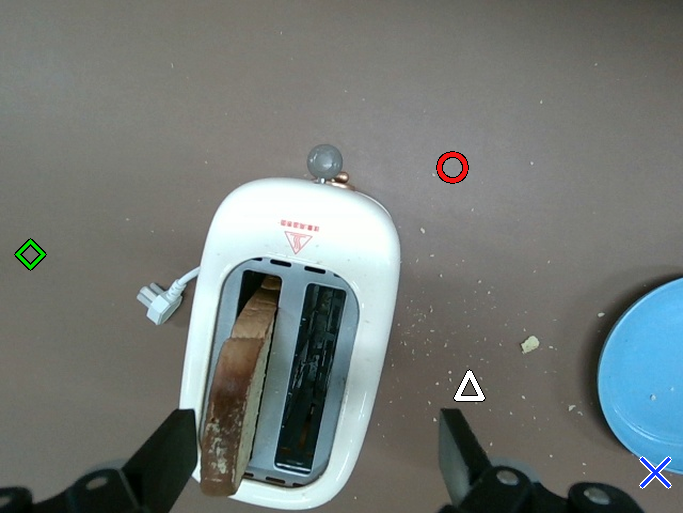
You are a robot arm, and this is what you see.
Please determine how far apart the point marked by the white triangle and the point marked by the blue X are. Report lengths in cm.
21.2 cm
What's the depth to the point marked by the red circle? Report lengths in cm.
40.1 cm
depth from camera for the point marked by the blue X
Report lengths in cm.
42.4 cm
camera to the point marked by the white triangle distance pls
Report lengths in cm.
42.6 cm
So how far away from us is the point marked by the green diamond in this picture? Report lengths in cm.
43.9 cm
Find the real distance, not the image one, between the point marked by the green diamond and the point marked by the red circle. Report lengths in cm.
45.1 cm
